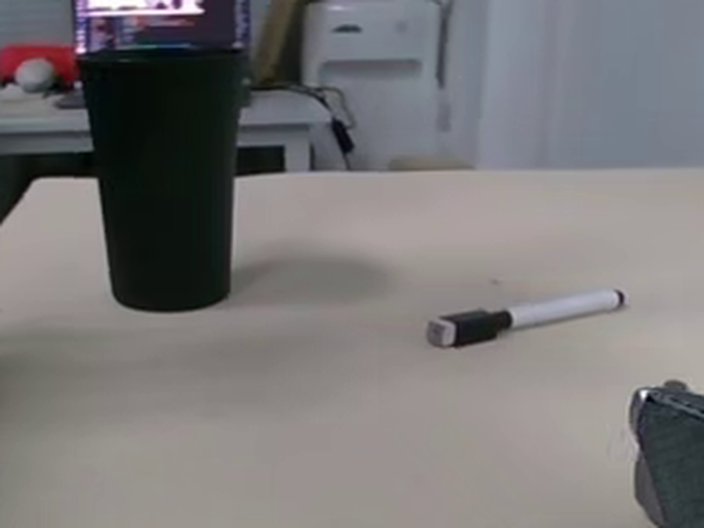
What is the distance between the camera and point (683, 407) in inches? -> 3.9 in
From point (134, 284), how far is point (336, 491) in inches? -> 7.4 in
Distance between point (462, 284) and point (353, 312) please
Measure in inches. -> 2.8 in
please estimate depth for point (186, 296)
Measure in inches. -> 17.0 in
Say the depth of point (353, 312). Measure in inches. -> 17.1 in
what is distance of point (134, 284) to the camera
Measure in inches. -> 16.8 in
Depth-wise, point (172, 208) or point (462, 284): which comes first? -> point (172, 208)
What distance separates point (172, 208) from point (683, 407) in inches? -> 13.3 in
